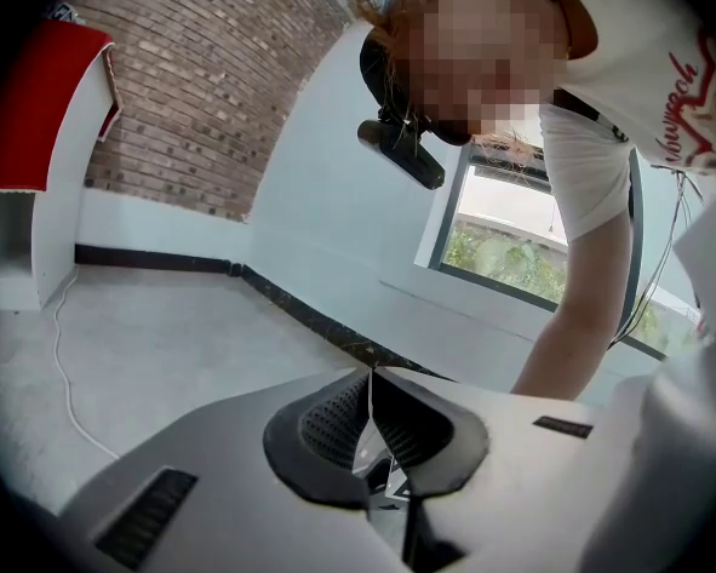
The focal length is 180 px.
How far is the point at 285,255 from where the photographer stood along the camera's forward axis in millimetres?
843

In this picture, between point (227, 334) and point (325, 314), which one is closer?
point (227, 334)

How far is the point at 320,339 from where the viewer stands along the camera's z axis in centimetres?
68.7

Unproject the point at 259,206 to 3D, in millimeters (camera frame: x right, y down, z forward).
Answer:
(-619, -492, 1011)

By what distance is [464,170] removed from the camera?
642 mm

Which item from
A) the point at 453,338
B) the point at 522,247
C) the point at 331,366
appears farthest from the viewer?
the point at 522,247

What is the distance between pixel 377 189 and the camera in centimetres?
59.4

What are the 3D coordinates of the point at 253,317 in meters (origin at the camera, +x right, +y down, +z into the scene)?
(-0.415, 0.128, 0.675)

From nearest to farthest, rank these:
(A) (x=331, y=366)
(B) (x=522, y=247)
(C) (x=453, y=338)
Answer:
(C) (x=453, y=338) → (A) (x=331, y=366) → (B) (x=522, y=247)

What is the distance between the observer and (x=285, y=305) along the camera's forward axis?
821 millimetres

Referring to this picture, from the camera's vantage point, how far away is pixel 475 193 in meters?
0.722

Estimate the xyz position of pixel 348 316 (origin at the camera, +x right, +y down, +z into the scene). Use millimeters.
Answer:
(-35, 108, 644)

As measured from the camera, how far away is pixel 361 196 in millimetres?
627

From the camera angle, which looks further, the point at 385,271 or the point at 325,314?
the point at 325,314

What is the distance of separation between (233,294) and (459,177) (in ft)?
3.887

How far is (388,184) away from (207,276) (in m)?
1.051

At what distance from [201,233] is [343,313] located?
95.7 cm

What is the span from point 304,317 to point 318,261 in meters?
0.246

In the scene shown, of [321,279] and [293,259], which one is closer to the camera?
[321,279]

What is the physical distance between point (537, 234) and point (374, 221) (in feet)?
2.440

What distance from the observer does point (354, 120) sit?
65.3cm

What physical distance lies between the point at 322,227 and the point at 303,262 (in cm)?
17.4

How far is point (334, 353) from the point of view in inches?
24.81
